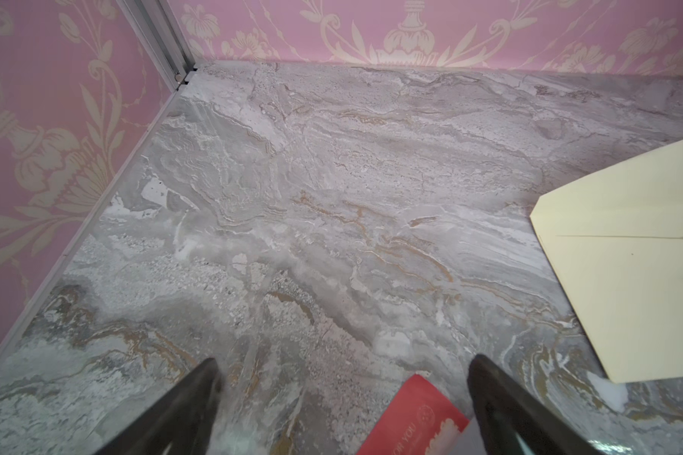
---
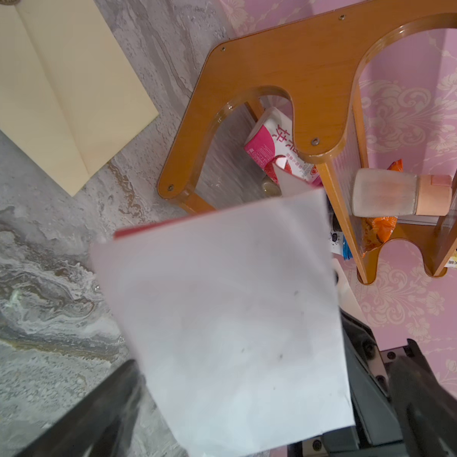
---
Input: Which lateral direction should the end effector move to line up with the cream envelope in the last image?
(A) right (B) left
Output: B
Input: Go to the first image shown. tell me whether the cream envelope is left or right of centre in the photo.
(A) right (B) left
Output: A
